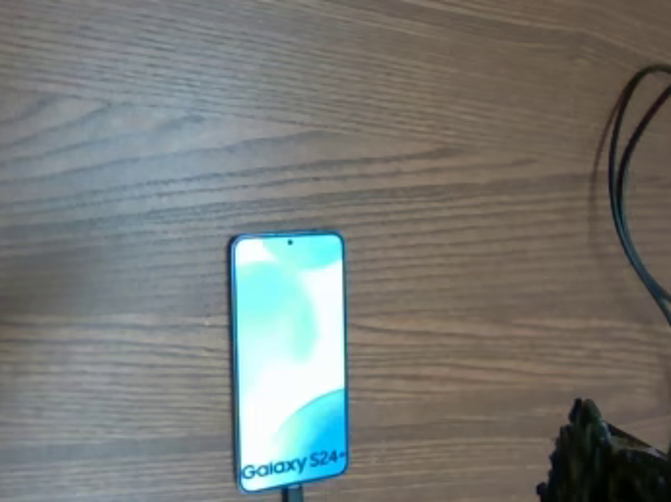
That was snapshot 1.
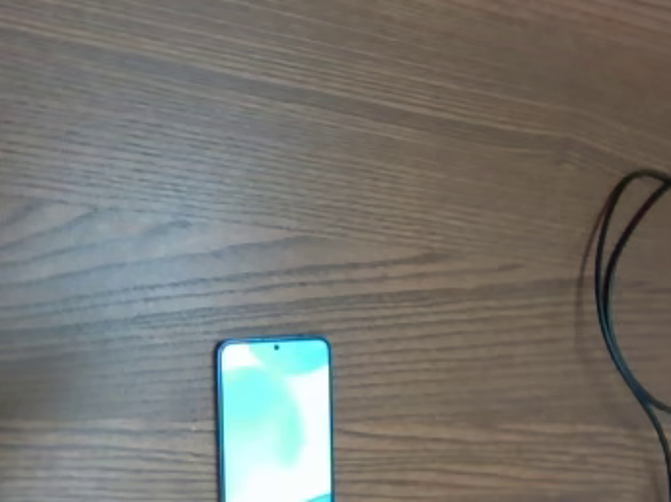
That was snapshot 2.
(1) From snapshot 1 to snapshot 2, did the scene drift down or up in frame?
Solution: down
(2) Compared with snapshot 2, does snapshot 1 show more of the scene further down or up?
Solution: down
